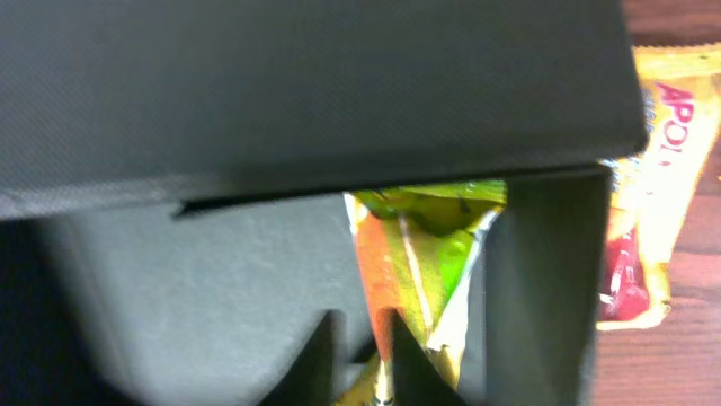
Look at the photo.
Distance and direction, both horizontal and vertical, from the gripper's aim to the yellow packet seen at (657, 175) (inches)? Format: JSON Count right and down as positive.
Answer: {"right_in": 3.8, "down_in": -1.2}
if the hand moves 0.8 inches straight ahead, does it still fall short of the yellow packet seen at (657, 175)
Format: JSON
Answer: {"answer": true}
